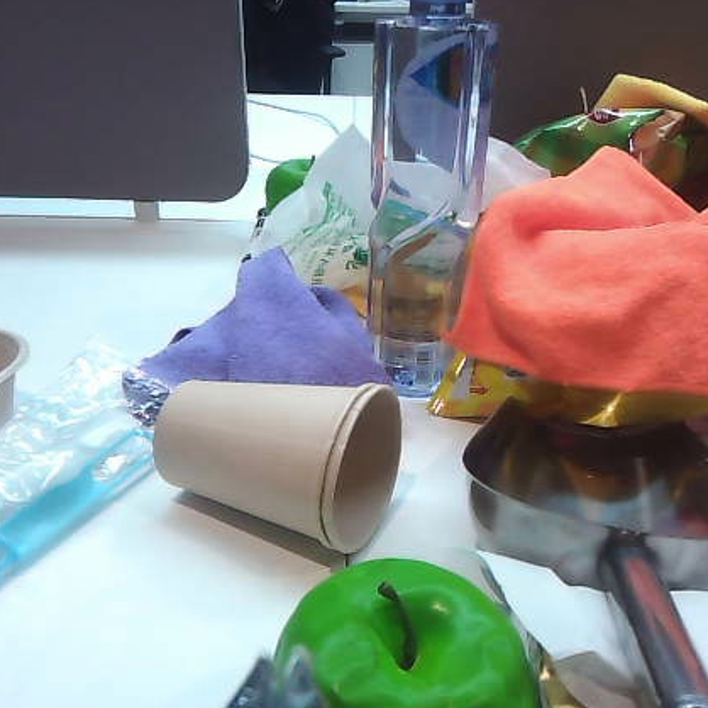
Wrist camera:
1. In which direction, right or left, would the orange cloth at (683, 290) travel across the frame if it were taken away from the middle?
right
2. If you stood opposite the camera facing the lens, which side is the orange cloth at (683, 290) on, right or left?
left
